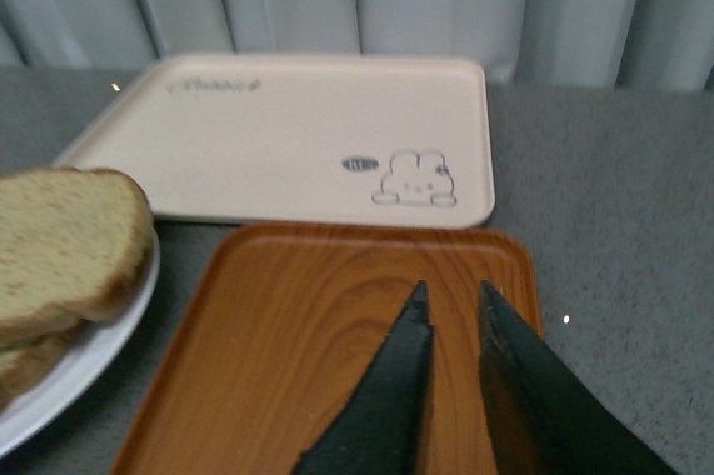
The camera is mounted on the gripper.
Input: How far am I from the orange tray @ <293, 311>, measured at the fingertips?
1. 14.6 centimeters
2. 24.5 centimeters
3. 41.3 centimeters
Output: 2.
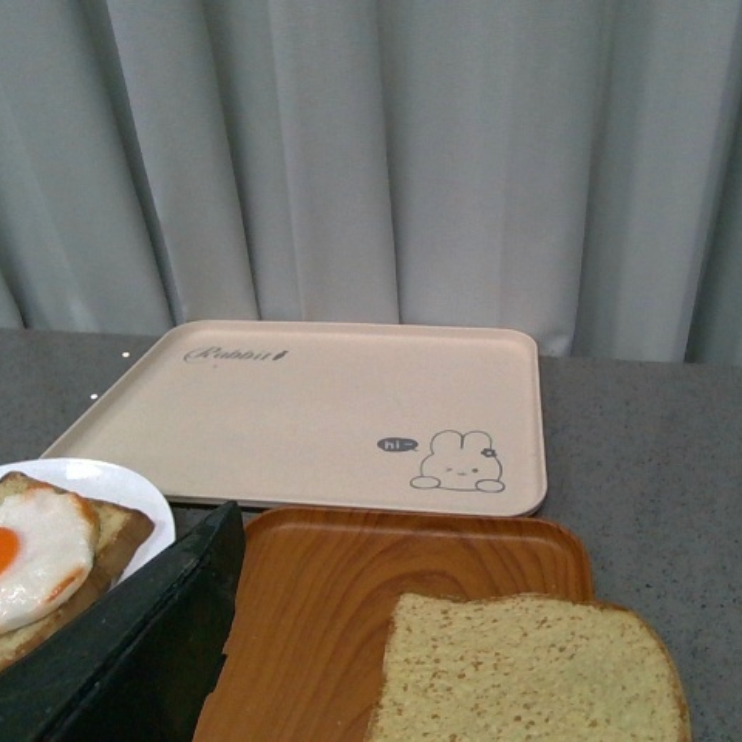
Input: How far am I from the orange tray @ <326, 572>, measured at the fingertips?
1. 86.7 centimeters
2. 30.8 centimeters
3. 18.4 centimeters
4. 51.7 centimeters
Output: 2.
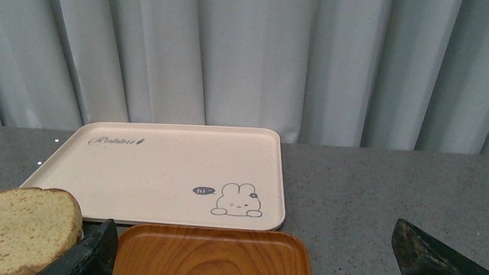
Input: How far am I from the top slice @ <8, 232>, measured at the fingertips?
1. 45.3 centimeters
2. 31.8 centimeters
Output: 2.
